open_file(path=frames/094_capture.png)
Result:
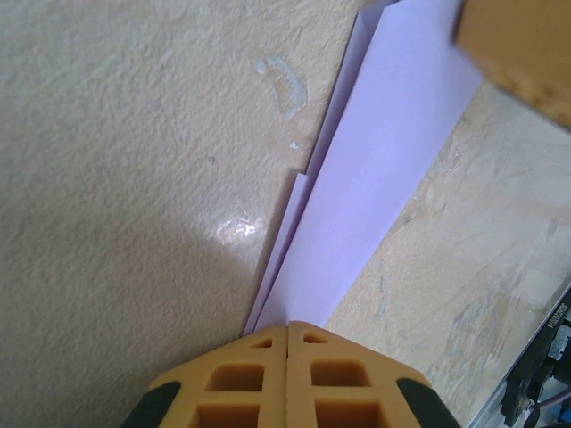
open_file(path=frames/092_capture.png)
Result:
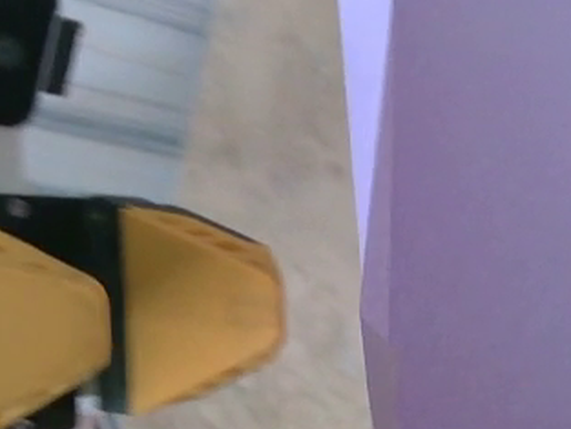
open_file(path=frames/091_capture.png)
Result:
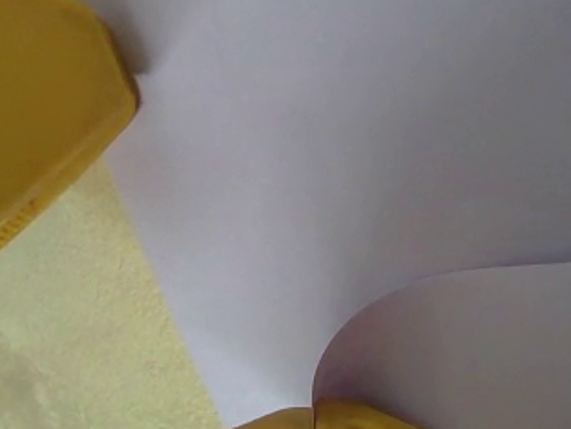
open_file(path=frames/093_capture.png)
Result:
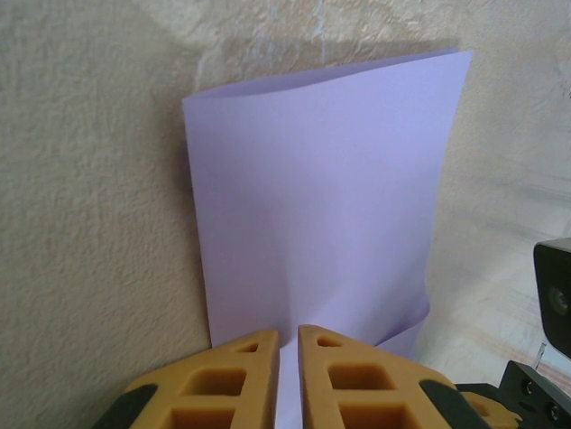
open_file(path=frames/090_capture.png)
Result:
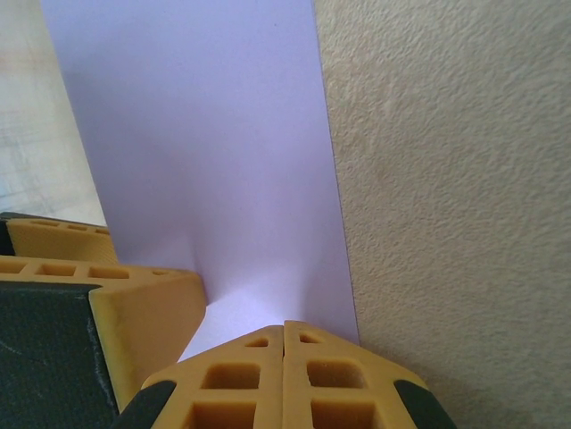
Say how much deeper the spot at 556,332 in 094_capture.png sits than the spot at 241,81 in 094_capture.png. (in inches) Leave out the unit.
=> 10.8
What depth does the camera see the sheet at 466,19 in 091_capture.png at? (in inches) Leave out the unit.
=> 2.4
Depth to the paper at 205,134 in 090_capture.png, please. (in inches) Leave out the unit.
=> 3.7
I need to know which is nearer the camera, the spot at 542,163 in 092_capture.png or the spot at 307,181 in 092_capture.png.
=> spot at 542,163 in 092_capture.png
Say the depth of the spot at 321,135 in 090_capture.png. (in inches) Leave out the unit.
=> 2.9
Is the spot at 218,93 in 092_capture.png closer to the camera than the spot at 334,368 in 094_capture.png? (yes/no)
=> No
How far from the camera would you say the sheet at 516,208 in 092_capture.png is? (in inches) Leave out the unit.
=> 4.6
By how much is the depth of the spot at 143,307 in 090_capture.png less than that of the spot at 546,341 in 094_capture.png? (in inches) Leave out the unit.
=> 9.7
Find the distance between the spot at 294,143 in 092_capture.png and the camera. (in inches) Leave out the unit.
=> 17.7
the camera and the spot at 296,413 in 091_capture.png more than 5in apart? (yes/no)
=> No
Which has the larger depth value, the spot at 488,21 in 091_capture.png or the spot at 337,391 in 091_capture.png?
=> spot at 337,391 in 091_capture.png
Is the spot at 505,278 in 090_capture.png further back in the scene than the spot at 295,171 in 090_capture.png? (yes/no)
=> No
